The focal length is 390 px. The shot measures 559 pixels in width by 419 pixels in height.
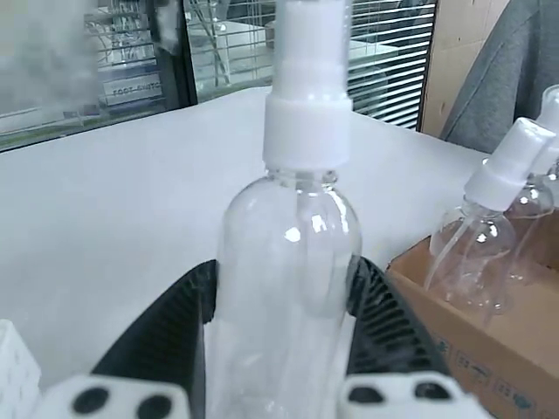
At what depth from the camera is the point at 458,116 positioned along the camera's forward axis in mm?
554

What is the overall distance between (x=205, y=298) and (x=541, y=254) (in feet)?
1.03

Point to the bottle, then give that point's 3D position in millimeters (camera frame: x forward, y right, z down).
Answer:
(293, 253), at (108, 2, 12)

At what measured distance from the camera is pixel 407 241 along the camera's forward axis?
0.36m

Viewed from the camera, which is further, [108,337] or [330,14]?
[108,337]

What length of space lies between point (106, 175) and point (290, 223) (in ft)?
1.39

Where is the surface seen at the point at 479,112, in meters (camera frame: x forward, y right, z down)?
(0.528, 0.256, -0.131)

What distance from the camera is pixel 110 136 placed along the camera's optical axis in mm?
557

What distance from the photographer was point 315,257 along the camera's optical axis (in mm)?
109

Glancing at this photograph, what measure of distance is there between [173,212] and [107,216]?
64 millimetres

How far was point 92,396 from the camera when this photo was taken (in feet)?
0.23

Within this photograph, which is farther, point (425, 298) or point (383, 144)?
point (383, 144)

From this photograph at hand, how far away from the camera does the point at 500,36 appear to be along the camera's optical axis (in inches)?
19.17

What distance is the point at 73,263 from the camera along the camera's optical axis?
1.106 ft

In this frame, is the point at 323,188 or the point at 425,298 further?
the point at 425,298

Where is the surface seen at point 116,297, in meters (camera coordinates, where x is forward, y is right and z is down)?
(0.304, -0.131, 0.067)

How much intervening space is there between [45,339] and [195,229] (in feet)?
0.48

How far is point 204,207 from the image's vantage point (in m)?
0.41
